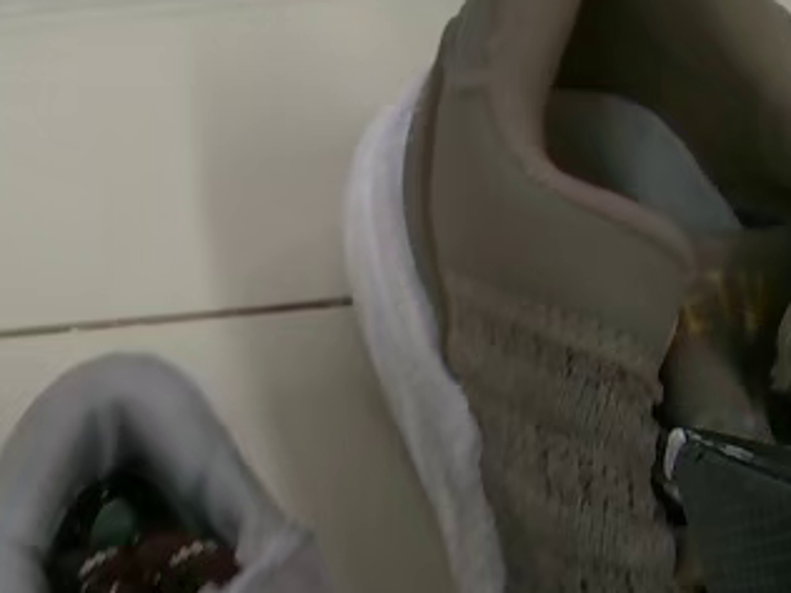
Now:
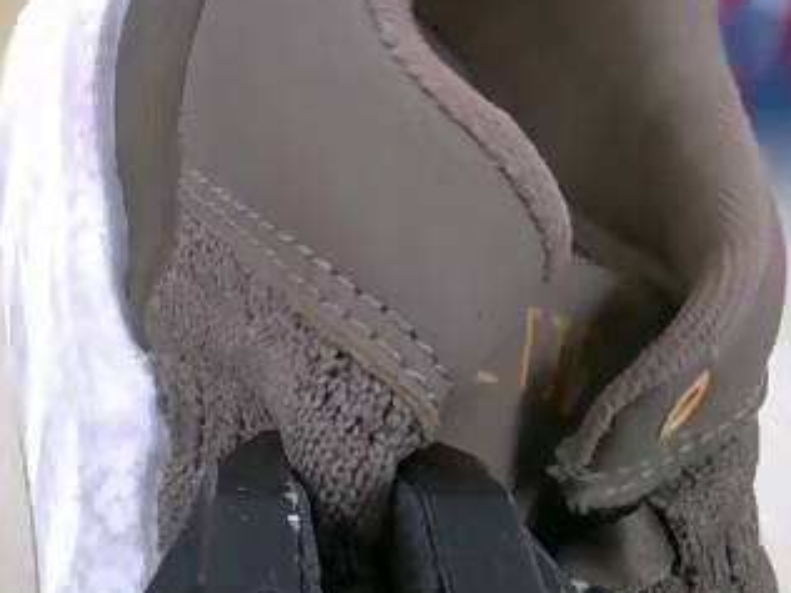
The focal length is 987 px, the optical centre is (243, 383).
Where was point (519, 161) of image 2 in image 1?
moved
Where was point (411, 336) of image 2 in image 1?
moved
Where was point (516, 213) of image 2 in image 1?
moved
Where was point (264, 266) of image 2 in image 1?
moved
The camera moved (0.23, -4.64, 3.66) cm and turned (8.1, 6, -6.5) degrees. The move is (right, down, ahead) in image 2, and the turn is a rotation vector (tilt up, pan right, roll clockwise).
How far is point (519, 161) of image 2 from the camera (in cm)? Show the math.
Match in image 1: it moved, so can't triangulate
Estimated depth ≈ 8.7 cm
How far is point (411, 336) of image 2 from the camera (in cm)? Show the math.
Match in image 1: it moved, so can't triangulate
Estimated depth ≈ 8.6 cm
